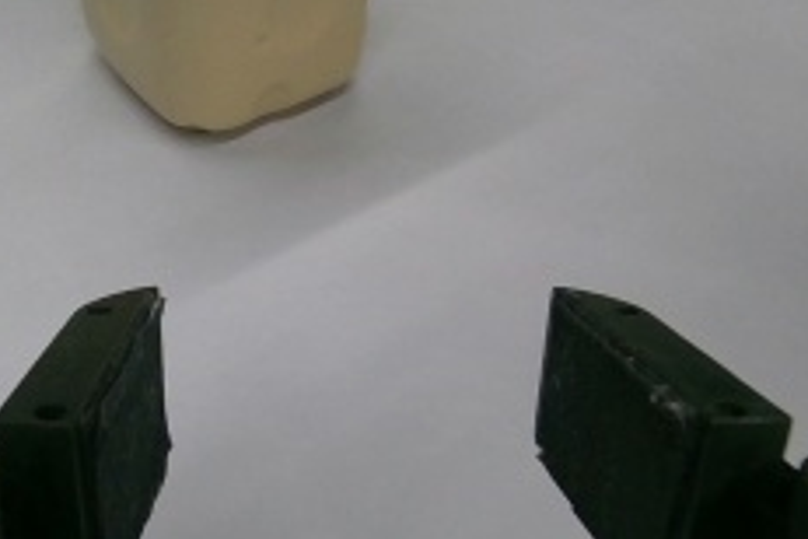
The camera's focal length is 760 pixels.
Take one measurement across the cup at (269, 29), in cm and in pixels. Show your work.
Physical size ≈ 9.3 cm
Endpoints: (92, 29), (365, 29)
Size in the image = 365 - 92 = 273 px
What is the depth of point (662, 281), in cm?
24.2
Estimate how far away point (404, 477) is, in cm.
19.4
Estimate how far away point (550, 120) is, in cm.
28.6
